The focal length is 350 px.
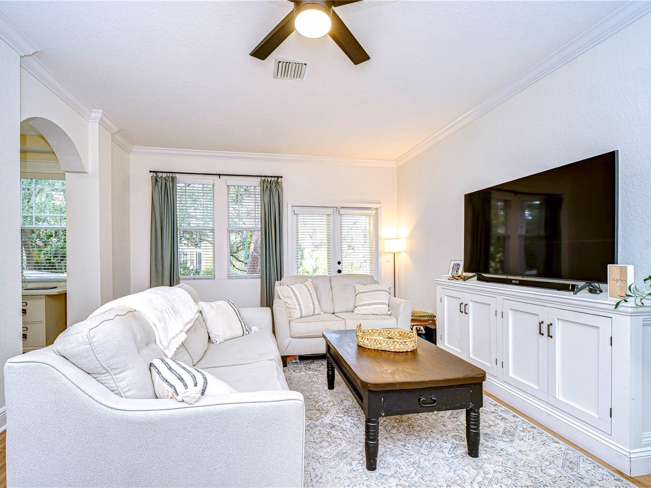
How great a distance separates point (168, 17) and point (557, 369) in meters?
3.39

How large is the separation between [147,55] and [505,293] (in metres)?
3.30

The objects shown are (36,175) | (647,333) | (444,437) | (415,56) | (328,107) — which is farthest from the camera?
(36,175)

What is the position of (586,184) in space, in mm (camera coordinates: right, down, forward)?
(1685, -384, 2272)

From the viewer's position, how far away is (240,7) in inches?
83.4

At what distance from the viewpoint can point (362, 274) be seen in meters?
4.57

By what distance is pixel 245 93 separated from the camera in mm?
3251

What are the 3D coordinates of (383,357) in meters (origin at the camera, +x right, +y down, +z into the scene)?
(0.38, 0.75, 2.30)

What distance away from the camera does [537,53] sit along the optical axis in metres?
2.65

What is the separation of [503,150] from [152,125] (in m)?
3.82

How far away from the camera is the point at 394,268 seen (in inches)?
227

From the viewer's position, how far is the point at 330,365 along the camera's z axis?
294cm

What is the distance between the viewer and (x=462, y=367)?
2085mm

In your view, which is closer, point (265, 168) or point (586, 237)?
point (586, 237)

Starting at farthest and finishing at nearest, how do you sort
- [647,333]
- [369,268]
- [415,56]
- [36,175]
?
[369,268]
[36,175]
[415,56]
[647,333]

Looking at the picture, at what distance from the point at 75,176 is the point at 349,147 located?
337 centimetres

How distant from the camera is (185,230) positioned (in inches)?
203

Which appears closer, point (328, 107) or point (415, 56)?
point (415, 56)

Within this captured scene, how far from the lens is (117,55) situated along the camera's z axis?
8.52ft

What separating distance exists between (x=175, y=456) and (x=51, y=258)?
4.33 metres

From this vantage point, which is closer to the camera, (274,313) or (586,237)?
(586,237)

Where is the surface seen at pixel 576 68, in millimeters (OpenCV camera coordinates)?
(1837, -1290, 2580)

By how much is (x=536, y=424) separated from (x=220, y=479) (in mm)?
2170
